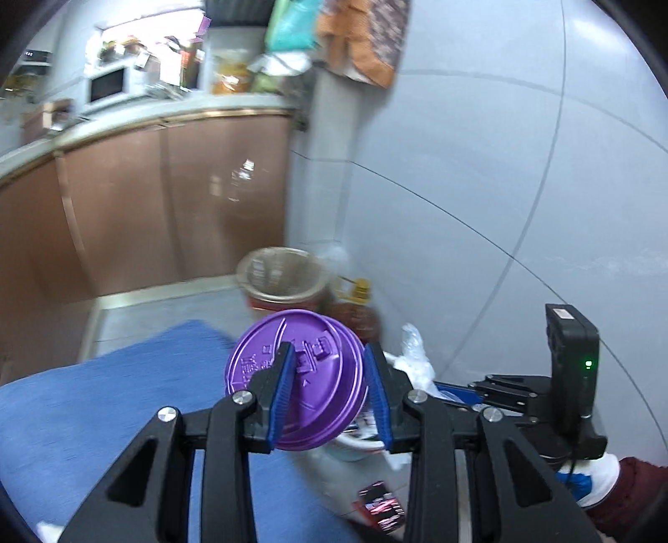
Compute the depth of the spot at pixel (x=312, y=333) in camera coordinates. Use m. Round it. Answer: Looks like 0.13 meters.
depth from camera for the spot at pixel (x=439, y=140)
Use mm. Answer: I'd say 440 millimeters.
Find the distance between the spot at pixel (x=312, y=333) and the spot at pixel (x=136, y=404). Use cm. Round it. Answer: roughly 26 centimeters
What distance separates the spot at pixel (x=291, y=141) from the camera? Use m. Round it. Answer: I'd estimate 0.81 meters.
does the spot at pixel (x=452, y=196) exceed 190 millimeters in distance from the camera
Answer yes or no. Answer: yes
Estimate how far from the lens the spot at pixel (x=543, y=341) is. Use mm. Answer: It's roughly 308 millimeters from the lens.
